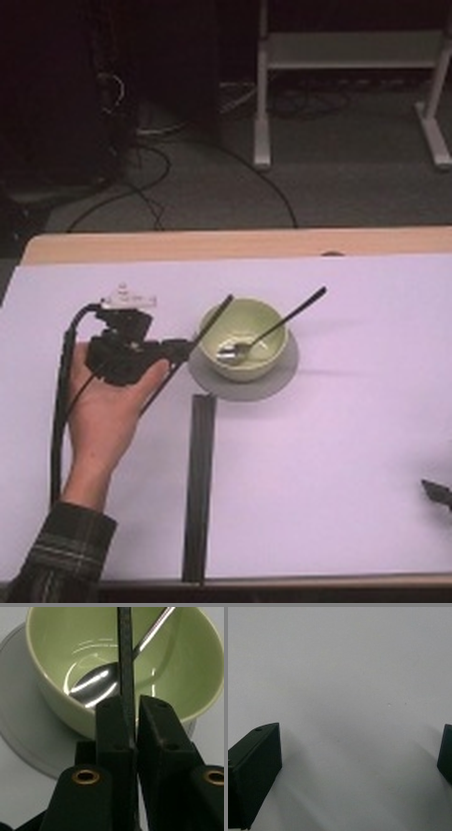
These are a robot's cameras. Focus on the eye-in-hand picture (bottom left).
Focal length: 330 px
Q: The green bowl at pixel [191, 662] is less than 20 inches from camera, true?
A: yes
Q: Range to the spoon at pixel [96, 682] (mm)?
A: around 216 millimeters
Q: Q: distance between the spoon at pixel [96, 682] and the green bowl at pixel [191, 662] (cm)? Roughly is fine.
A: around 7 centimeters
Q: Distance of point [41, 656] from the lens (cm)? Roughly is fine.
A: around 21 centimeters
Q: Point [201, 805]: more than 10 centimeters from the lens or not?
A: no
